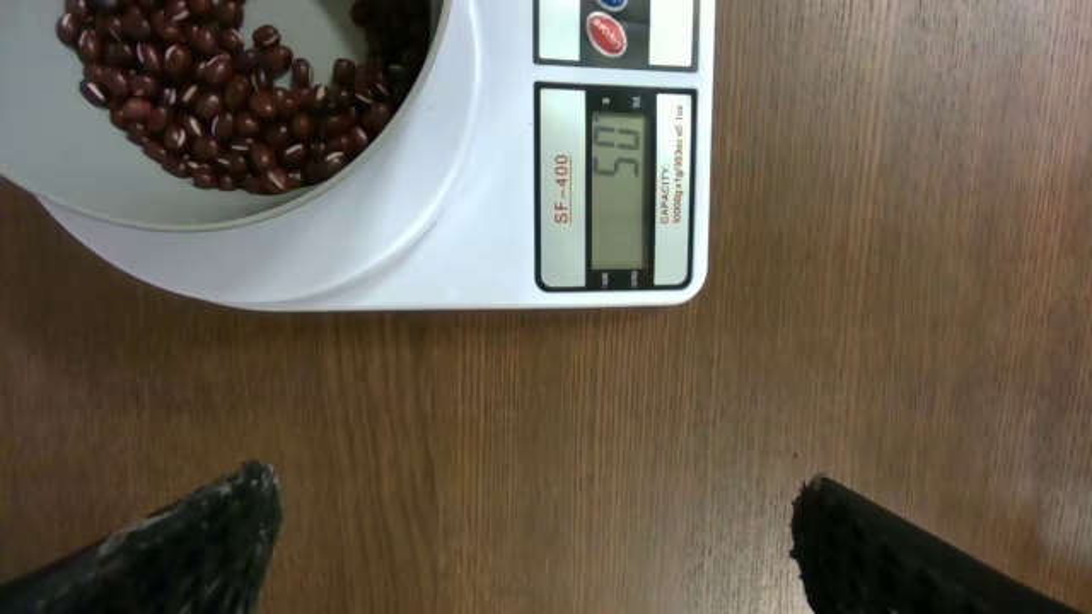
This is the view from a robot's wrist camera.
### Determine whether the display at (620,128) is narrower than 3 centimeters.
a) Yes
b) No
a)

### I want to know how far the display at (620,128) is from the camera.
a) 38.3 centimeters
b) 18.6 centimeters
b)

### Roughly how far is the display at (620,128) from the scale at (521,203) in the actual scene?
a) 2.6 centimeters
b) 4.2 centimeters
b)

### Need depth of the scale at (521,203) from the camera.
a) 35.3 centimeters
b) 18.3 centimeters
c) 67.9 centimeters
b)

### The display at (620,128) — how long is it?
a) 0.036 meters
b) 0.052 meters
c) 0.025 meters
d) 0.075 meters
b)

